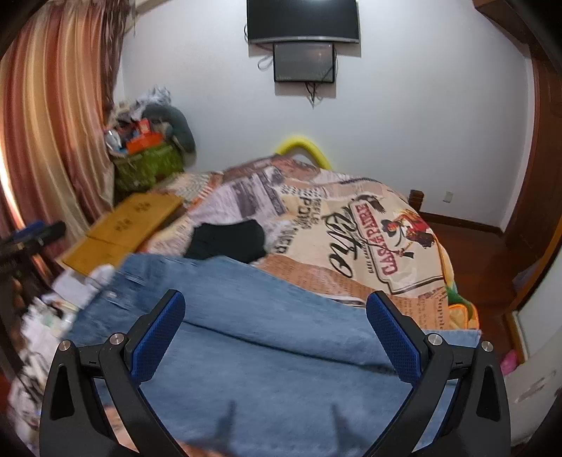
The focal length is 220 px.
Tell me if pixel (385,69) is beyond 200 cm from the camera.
No.

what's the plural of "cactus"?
the plural of cactus is cacti, though cactuses is fine too.

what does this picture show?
a bedroom with a bed covered in patterned bedding and a rumpled blue cloth, seen past two dark gripper fingers.

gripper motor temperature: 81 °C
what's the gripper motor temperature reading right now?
81 °c

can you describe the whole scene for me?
it's a room with pale walls, a bed with a printed cover, and a blue cloth spread over the near part of it. there are striped curtains and a pile of stuff on the left, and a dark screen mounted high on the far wall. two black gripper fingers poke in from the bottom.

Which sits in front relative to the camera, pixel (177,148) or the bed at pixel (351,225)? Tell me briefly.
The bed at pixel (351,225) is the nearer one.

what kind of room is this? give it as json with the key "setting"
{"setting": "bedroom"}

